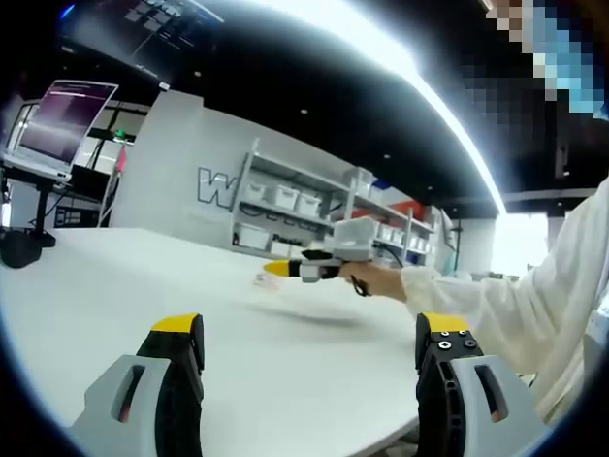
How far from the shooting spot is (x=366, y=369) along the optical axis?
0.189 metres

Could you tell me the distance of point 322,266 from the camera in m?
0.338

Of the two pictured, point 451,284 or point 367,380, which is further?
point 451,284

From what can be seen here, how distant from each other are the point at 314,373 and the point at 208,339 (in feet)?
0.394

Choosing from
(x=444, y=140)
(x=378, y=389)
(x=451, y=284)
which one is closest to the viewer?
(x=378, y=389)

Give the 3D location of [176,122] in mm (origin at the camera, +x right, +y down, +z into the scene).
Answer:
(-1971, -1602, 2367)

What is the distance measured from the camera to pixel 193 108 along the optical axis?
2501 millimetres

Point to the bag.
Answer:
(269, 282)

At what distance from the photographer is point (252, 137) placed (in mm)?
2986

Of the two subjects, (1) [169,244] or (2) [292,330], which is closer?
(2) [292,330]

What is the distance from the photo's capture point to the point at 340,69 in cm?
220.0

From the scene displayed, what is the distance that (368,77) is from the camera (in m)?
2.213

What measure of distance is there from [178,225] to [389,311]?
2.697 m

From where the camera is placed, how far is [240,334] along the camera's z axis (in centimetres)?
22.4

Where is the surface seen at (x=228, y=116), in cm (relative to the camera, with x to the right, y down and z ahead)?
(-123.5, -178.9, 278.9)

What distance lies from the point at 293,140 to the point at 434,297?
357.6cm

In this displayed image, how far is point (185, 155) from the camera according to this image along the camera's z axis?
2462 mm

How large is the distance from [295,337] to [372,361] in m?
0.110

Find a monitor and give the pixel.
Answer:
(58, 125)
